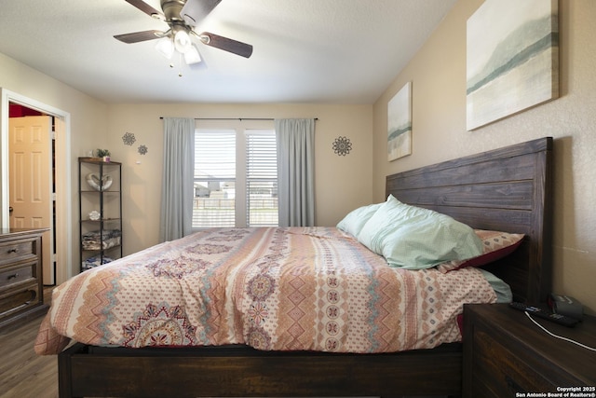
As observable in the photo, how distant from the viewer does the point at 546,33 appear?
1133mm

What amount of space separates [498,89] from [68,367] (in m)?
2.57

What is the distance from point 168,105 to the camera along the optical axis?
12.5 ft

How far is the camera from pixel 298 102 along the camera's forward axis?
12.3 feet

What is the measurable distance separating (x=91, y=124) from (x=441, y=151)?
437 cm

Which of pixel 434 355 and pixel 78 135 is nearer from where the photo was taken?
pixel 434 355

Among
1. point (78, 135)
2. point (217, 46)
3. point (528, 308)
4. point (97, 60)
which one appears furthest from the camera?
point (78, 135)

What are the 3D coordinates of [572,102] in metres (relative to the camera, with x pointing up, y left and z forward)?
(0.40, -1.14, 1.06)

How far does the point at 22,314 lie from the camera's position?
2.31 metres

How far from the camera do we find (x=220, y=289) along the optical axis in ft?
3.89

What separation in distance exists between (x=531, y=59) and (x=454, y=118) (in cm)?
68

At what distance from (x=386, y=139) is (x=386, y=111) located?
37cm

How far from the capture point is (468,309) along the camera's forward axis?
1.09m

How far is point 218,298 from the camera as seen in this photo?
1174mm

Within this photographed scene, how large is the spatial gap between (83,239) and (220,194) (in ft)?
6.09

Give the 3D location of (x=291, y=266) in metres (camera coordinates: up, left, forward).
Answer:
(-0.34, 0.03, 1.32)

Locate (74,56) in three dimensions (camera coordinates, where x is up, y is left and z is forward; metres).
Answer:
(1.39, 2.18, 2.51)

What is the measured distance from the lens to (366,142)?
3863 mm

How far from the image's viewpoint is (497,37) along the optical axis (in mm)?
1423

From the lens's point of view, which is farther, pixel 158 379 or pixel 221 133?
pixel 221 133

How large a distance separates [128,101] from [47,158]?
1.25 meters

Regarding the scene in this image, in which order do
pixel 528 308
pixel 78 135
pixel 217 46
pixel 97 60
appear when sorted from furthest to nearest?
pixel 78 135 > pixel 97 60 > pixel 217 46 > pixel 528 308
